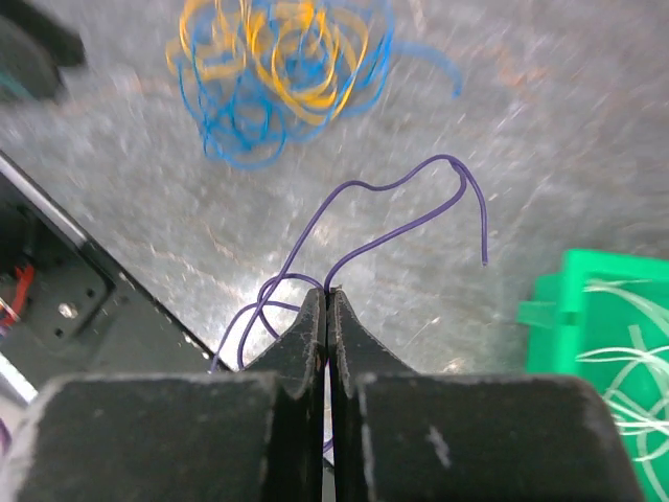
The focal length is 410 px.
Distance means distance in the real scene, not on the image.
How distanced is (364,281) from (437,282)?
52 millimetres

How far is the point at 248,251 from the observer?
1.024 ft

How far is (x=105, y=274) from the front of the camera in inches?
12.90

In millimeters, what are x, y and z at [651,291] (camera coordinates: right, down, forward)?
(190, 24, 240)

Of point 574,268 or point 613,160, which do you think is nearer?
point 574,268

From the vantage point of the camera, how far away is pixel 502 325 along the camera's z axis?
27.8 cm

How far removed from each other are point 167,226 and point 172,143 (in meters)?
0.068

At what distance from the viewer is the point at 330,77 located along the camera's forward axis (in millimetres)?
316

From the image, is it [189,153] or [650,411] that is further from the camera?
[189,153]

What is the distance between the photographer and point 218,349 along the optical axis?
0.306 metres

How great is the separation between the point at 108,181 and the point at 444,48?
289mm

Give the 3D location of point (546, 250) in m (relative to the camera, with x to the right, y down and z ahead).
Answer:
(0.147, -0.001, 0.279)

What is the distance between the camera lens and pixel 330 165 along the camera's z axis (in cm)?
31.0

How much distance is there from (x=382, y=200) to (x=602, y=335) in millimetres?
171

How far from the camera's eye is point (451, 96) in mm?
301

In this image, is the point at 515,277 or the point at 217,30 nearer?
the point at 515,277

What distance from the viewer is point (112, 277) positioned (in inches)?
12.84
